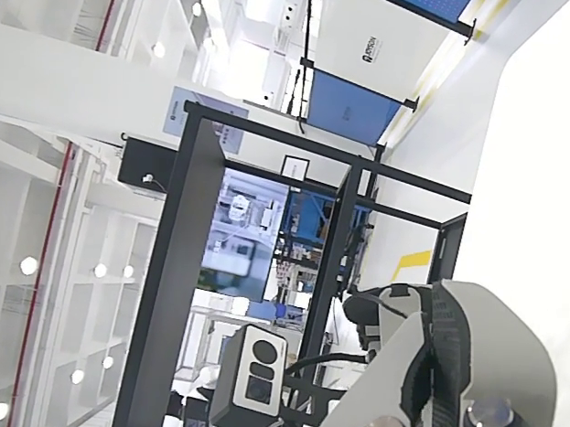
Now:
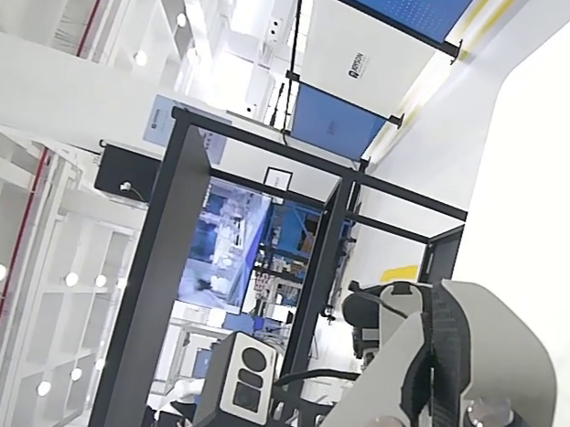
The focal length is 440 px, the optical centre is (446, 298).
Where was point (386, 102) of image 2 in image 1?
[401, 86]
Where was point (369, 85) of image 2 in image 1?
[383, 69]
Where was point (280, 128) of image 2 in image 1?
[296, 115]
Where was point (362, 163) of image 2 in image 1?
[378, 148]
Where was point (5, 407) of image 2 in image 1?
[42, 395]
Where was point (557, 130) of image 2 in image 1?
[554, 114]
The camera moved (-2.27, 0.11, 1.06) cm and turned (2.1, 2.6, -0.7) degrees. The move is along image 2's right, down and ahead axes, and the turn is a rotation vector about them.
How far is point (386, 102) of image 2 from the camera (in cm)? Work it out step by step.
Match in image 1: (401, 86)
Lens distortion: too large to triangulate
Depth ≈ 362.4 cm
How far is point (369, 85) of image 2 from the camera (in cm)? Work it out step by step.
Match in image 1: (383, 69)
Lens distortion: too large to triangulate
Depth ≈ 345.5 cm
